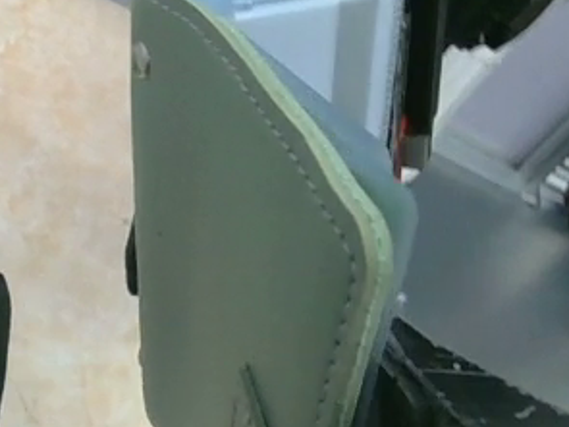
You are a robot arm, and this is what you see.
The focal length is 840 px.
When you look at this picture and think about how far things are from the camera, which would you say is nearer, the spot at x=415, y=292 or the spot at x=168, y=31? Answer in JSON.
Answer:
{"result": "spot at x=168, y=31"}
distance the spot at x=415, y=292 and the spot at x=85, y=163
Use m. Answer in JSON.
Answer:
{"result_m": 0.329}
Checking: how far is the spot at x=475, y=331 from my camera right now, in m? Answer in JSON.
Answer:
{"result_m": 0.809}
the depth at the spot at x=85, y=163, in m? Answer in JSON.
Answer:
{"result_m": 0.716}
Give the depth of the spot at x=27, y=196 relative to the camera. Use m. Answer in JSON.
Answer:
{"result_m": 0.662}
From the camera, how far is the spot at x=64, y=348, in m? Answer in JSON.
Answer:
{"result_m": 0.596}
Give the depth of the spot at x=20, y=105 relative to the camera. Use m. Answer in JSON.
Answer:
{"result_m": 0.723}
